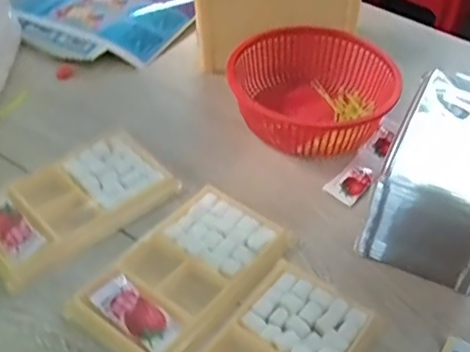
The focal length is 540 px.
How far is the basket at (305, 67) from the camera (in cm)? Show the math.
Endpoints: (229, 86), (403, 86)
Real size ≈ 14.4 cm
Apparent size = 403 - 229 = 174 px
Depth = focal length * real size / apparent size = 540 * 14.4 / 174 = 44.7 cm
